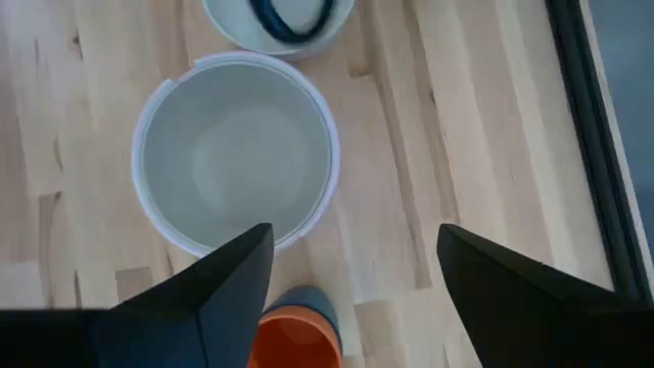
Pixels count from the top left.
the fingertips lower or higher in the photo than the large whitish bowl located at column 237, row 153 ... lower
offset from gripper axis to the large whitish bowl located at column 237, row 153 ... left by 111 millimetres, down by 43 millimetres
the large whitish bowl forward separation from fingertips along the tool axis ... 269 millimetres
